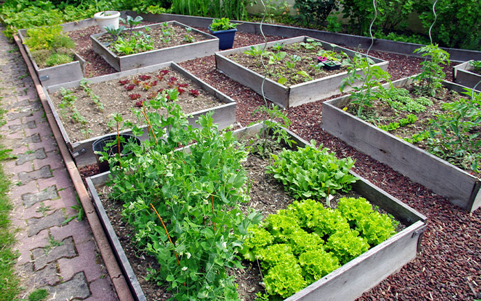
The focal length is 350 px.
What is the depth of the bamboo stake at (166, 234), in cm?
203.3
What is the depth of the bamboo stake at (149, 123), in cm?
277.1
